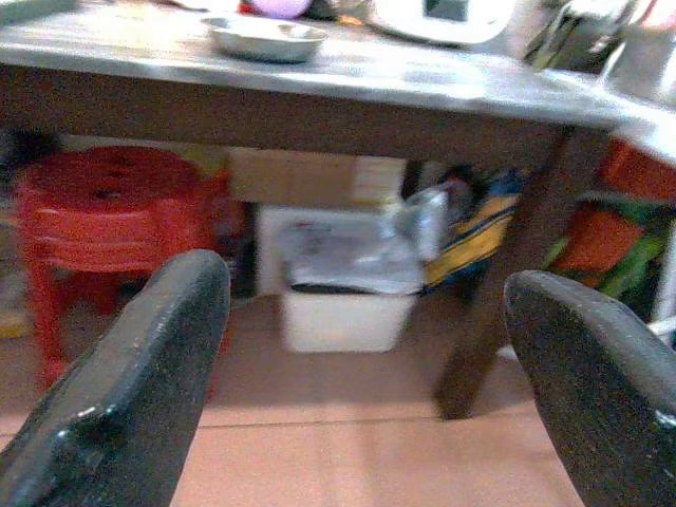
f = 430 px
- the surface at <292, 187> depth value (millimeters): 1053
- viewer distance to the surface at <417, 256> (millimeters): 1043
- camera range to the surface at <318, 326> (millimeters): 1021
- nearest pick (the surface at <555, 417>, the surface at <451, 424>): surface at <555, 417>
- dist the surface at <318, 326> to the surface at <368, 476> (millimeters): 339
